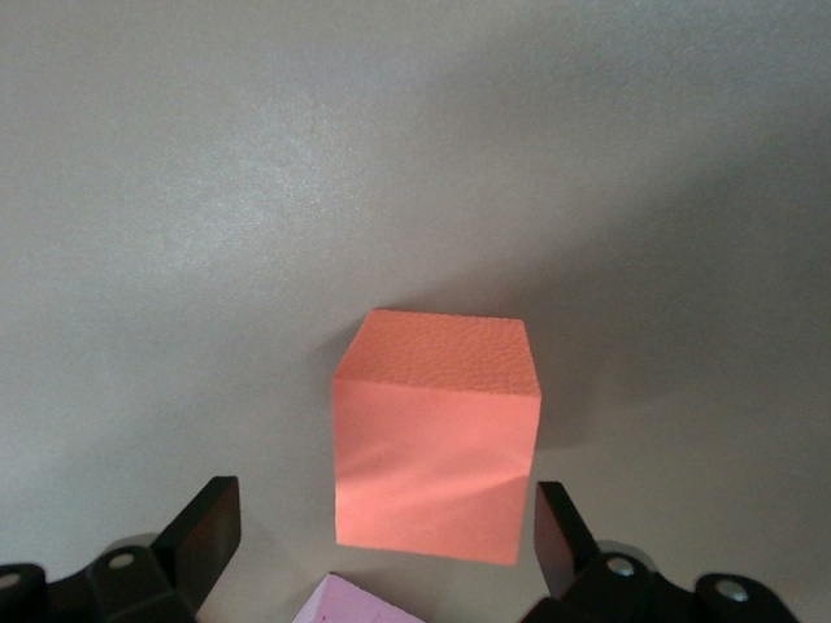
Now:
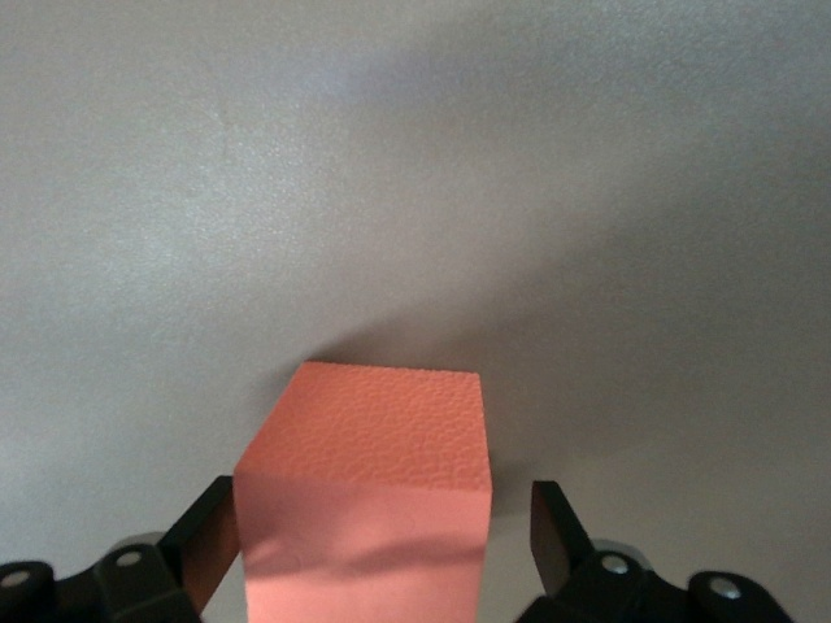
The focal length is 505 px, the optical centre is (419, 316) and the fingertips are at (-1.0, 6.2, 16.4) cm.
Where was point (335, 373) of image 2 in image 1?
[400, 317]
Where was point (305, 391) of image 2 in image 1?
[378, 329]
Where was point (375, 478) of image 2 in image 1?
[447, 386]
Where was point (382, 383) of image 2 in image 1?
[441, 325]
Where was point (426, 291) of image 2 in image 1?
[479, 248]
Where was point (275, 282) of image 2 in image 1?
[350, 239]
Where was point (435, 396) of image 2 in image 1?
[487, 334]
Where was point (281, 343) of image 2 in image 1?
[352, 293]
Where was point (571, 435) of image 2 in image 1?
[603, 376]
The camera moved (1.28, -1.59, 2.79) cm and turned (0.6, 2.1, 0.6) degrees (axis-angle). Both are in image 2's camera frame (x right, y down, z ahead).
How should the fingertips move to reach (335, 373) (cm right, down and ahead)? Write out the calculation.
Same point in image 1: (400, 317)
Lens distortion: small
Corrected for the turn = (400, 317) rotated by (-0.6, -2.1, -0.6) degrees = (381, 323)
Disparity in y = 323 - 373 = -50 px
Pixels from centre = 323 - 316 = 7 px
Depth = (focal length × move down - pixels from centre × move ahead) / disparity = (505 × (-1.59) - 7 × 2.79) / (-50) = (-802.95 - 19.53) / (-50) = -822.48 / (-50) = 16.4 cm
Right of the camera = (x - centre x) × depth / focal length = (335 - 419) × 16.4 / 505 = -2.7 cm
Down from the camera = (y - centre y) × depth / focal length = (373 - 316) × 16.4 / 505 = 1.9 cm
Offset = (right, down, depth) - fingertips = (-2.7, 1.9, 16.4) - (-1.0, 6.2, 16.4) = (-1.7, -4.3, 0.0) cm
If I closed now, would that point be between the fingertips? no
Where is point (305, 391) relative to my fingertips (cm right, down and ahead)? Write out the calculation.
Same point in image 1: (378, 329)
Lens distortion: small
Corrected for the turn = (378, 329) rotated by (-0.6, -2.1, -0.6) degrees = (359, 335)
Disparity in y = 335 - 391 = -56 px
Pixels from centre = 335 - 316 = 19 px
Depth = (focal length × move down - pixels from centre × move ahead) / disparity = (505 × (-1.59) - 19 × 2.79) / (-56) = (-802.95 - 53.01) / (-56) = -855.96 / (-56) = 15.3 cm
Right of the camera = (x - centre x) × depth / focal length = (305 - 419) × 15.3 / 505 = -3.5 cm
Down from the camera = (y - centre y) × depth / focal length = (391 - 316) × 15.3 / 505 = 2.3 cm
Offset = (right, down, depth) - fingertips = (-3.5, 2.3, 15.3) - (-1.0, 6.2, 16.4) = (-2.5, -3.9, -1.1) cm
If I closed now, would that point be between the fingertips? no
